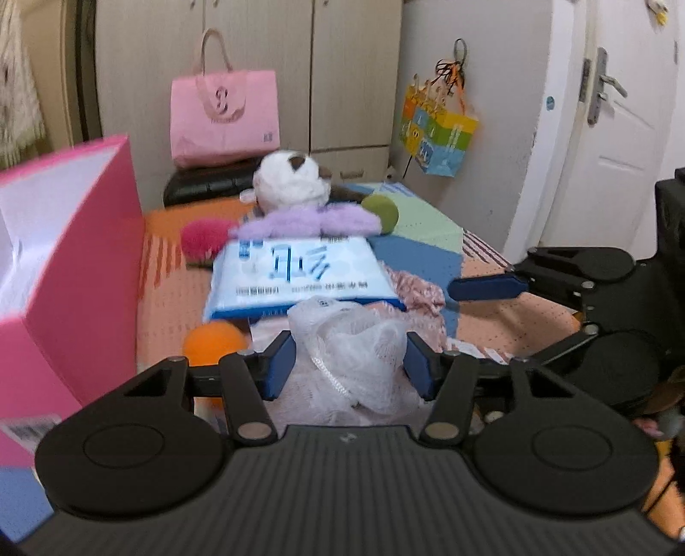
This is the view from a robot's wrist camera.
How much further from the camera does pixel (401, 90) appear to be than the white plush toy at (291, 180)? I need it in m. Close to 0.766 m.
Say how far the orange ball at (213, 337) is from the blue-and-white tissue pack at (296, 269). I need it in m. Close to 0.075 m.
Work out which of the orange ball at (213, 337) and the open pink box at (86, 256) is closer to the camera. Should be the open pink box.
In this image, which is closer: the blue-and-white tissue pack at (296, 269) or pixel (403, 225)? The blue-and-white tissue pack at (296, 269) is closer.
From where the camera sits, does the pink tote bag at (223, 115) lie nearer than the pink pompom at (203, 239)? No
depth from camera for pixel (150, 270)
I need it in m. Roughly 0.260 m.
Find the depth of pixel (310, 143). I need it in m. Pixel (310, 143) sits about 1.074 m away.
Guess how far pixel (567, 62) is from the lens. I need it in m. Pixel (567, 62) sits about 0.508 m away.
